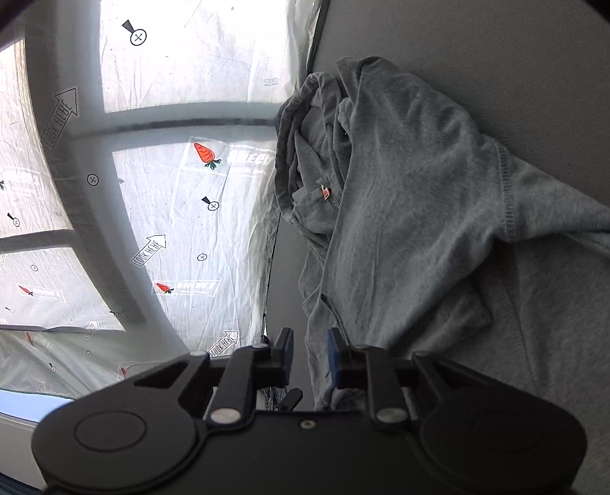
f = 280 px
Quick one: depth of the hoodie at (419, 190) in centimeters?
roughly 16.1 centimeters

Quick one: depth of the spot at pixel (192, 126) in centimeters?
roughly 43.4 centimeters

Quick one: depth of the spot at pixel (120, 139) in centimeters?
roughly 39.6 centimeters

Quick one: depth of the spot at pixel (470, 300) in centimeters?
roughly 13.4 centimeters

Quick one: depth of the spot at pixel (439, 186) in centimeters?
roughly 14.6 centimeters

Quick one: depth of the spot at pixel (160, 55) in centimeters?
roughly 30.6 centimeters

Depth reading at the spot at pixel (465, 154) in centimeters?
roughly 12.4 centimeters

